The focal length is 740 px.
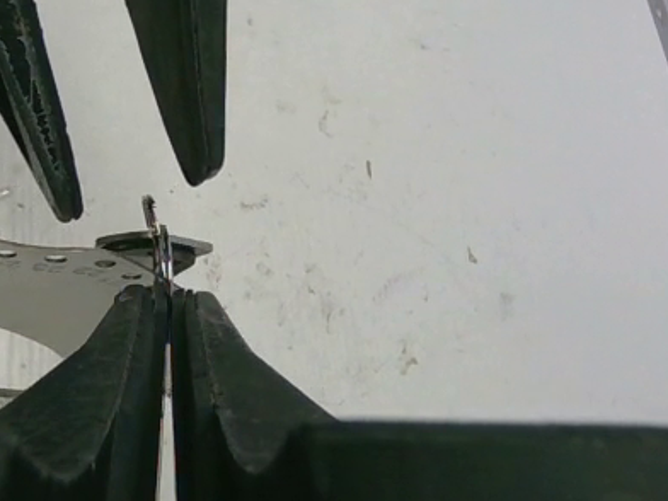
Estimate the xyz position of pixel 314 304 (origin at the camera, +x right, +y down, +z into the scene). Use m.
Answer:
(-0.013, 0.031, 0.445)

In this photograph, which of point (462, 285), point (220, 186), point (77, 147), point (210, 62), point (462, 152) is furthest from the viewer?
point (462, 152)

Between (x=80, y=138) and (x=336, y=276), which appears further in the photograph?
(x=336, y=276)

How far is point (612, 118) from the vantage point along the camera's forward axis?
0.665 metres

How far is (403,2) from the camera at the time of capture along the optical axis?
1.871 feet

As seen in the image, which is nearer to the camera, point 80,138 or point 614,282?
point 80,138

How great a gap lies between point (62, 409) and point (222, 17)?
0.082m

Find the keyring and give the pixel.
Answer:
(152,229)

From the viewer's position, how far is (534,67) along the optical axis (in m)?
0.630

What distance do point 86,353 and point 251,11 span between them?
0.424 meters

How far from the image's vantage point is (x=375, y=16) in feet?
1.802

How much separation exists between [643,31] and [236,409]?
2.448ft

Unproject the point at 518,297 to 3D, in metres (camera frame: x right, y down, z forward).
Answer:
(0.121, 0.031, 0.540)

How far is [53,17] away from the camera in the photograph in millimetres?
402

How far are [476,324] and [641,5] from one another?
41.3 centimetres

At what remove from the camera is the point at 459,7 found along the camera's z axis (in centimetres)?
60.3

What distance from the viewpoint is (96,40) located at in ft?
1.355

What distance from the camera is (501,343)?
1.702 ft
